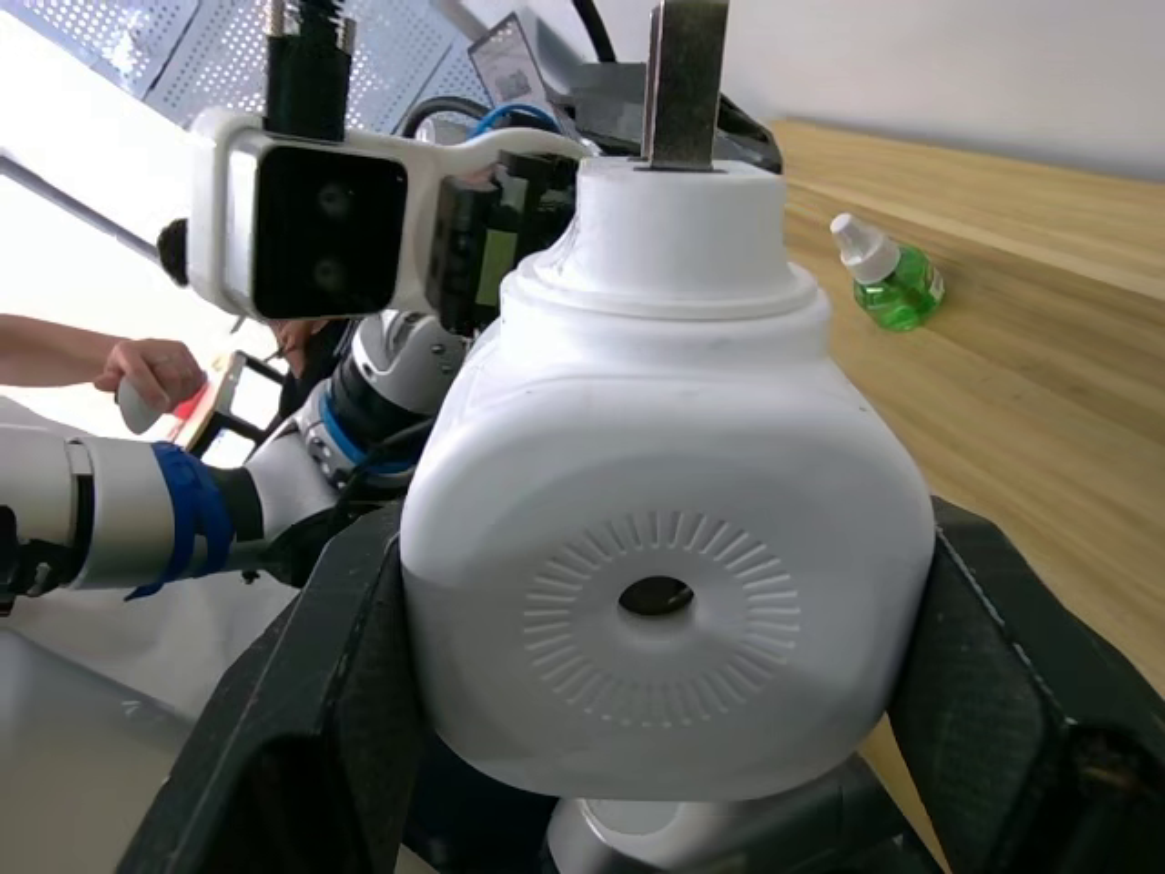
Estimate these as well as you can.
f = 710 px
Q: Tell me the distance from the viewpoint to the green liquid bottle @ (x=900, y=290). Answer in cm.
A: It's roughly 39 cm from the lens.
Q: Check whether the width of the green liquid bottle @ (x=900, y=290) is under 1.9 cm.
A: No
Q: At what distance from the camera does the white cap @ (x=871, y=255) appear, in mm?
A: Approximately 383 mm.
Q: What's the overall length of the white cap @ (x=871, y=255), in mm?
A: I'd guess 42 mm.
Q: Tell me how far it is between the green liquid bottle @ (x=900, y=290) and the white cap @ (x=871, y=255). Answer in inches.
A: ~1 in
